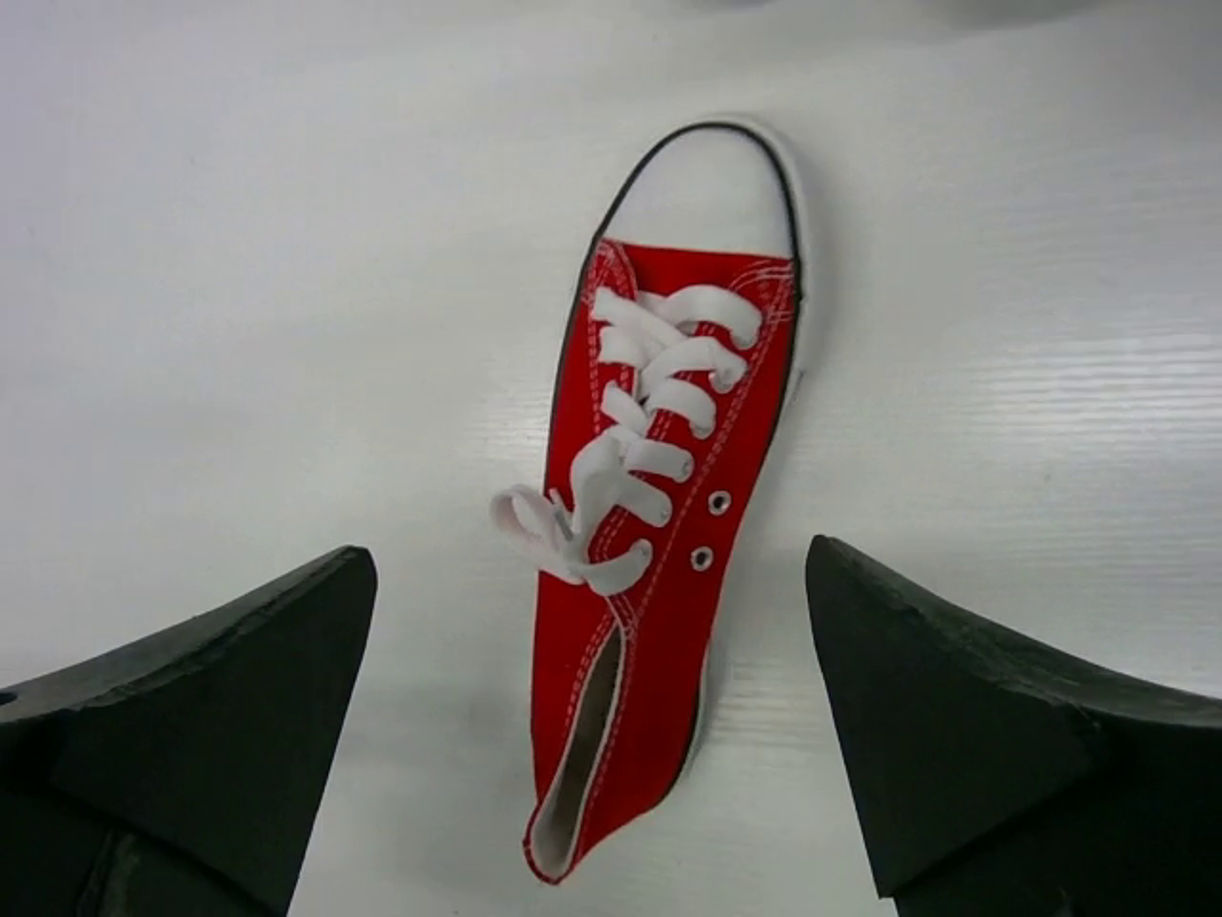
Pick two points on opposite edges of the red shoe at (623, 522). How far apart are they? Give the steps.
Real span ≈ 26.5 cm
Edges: (527, 860), (737, 123)
Span in pixels = √((737 − 527)² + (860 − 123)²) = 766 px
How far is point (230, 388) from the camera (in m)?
0.365
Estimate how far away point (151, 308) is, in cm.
38.2
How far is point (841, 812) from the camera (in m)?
0.270
